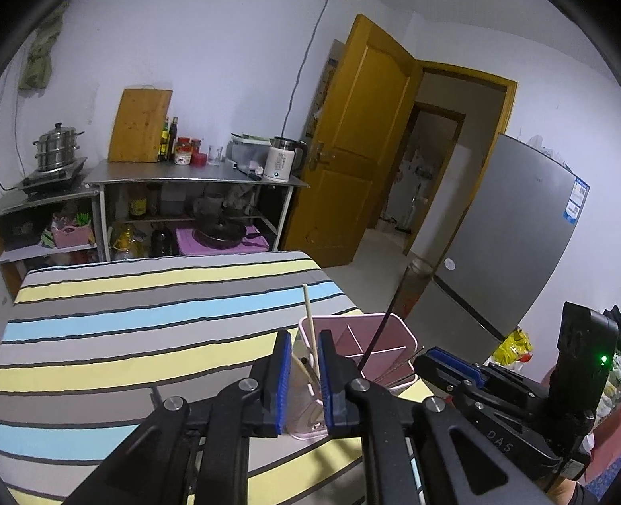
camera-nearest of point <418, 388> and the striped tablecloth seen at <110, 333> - The striped tablecloth seen at <110, 333>
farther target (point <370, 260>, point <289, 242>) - Point <370, 260>
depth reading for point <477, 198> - 34.3 inches
